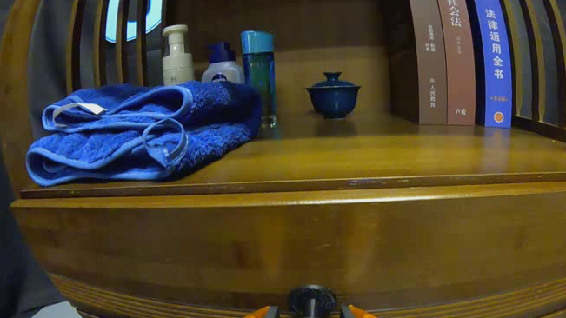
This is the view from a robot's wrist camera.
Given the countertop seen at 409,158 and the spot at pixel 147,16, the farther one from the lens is the spot at pixel 147,16.
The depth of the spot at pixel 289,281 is thirteen centimetres.
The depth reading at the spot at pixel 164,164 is fifteen centimetres.
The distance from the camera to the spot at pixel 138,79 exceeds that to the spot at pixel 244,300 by twenty-four centimetres.
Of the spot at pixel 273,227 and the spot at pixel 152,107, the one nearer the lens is the spot at pixel 273,227.
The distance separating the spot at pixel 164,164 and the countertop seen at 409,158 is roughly fourteen centimetres.
